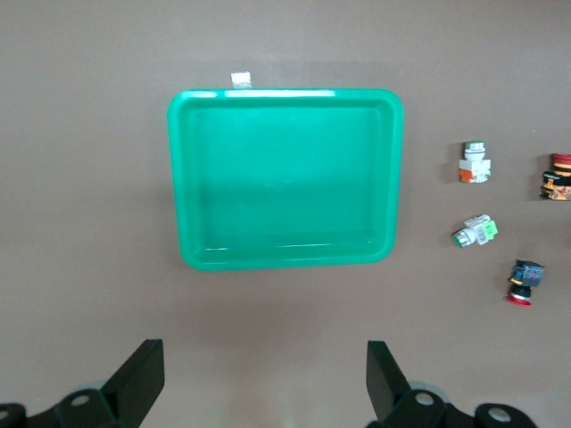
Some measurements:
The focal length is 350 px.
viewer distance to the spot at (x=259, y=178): 520 millimeters
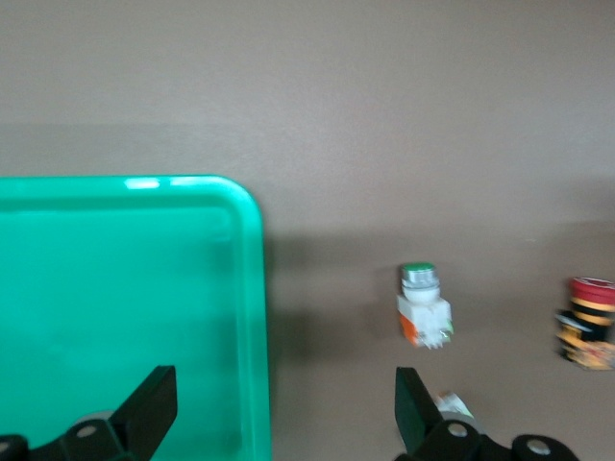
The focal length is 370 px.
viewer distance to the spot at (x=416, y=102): 305 millimeters
